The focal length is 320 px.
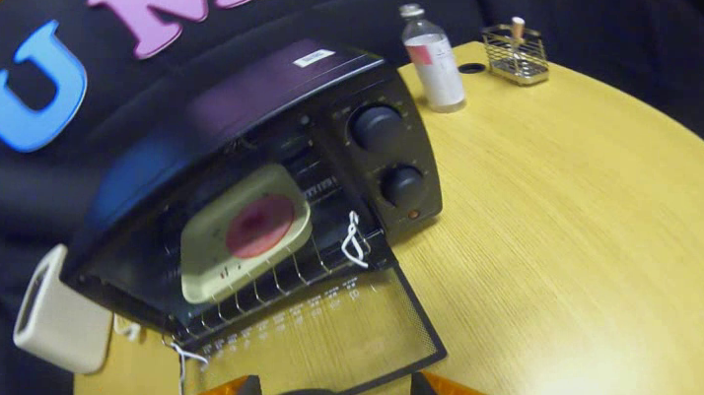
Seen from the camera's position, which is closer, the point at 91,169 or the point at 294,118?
the point at 294,118

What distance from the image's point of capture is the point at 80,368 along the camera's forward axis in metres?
0.320

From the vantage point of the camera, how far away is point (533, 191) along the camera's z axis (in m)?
0.311

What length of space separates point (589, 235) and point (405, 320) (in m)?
0.202

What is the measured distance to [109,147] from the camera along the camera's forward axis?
612mm

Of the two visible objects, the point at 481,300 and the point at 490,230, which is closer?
the point at 481,300

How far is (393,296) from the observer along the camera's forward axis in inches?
11.33

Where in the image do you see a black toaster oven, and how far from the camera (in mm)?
[242,141], 195 mm

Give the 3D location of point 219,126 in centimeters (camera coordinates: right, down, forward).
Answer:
(-9.5, -6.3, 22.0)

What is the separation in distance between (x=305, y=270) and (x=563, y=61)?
105.2 centimetres

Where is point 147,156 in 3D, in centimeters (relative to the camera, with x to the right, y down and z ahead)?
(-19.5, -5.5, 26.8)

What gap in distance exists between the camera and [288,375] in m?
0.257

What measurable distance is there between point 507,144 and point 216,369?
469mm

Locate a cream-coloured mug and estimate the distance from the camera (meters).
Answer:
[59, 323], 0.311 meters

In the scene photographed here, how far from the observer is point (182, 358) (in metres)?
0.299

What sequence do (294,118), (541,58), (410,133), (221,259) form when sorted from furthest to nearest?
(541,58), (221,259), (410,133), (294,118)

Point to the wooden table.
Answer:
(577, 259)

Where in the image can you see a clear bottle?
(434, 62)

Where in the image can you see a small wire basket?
[516, 54]

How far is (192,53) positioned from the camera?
58.7 centimetres

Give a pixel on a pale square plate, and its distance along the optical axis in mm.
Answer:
(202,264), 298 mm

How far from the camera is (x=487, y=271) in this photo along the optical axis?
27.1 cm

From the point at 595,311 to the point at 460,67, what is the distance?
55.1cm
